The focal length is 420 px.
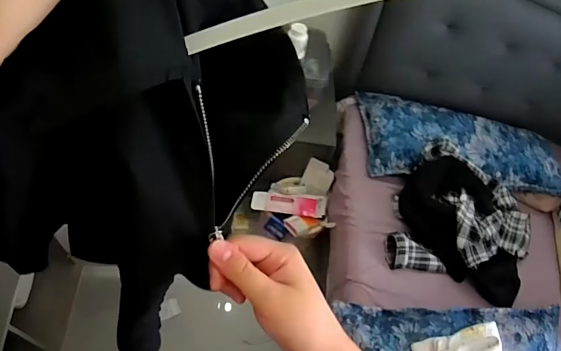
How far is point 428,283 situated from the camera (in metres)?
1.121

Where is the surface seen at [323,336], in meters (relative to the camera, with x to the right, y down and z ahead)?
(0.034, 0.117, 0.291)

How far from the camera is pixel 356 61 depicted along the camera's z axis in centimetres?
136.6

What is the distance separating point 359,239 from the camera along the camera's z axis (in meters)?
1.170

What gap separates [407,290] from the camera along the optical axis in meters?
1.096

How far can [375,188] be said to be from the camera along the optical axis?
4.121 feet

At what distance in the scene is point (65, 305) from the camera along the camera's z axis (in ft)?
4.281

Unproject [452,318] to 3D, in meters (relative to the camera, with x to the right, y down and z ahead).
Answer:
(0.460, 0.350, 0.980)

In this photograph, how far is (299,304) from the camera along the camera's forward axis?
28.5cm

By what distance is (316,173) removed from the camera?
1.432m

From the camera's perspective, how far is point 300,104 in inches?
12.10
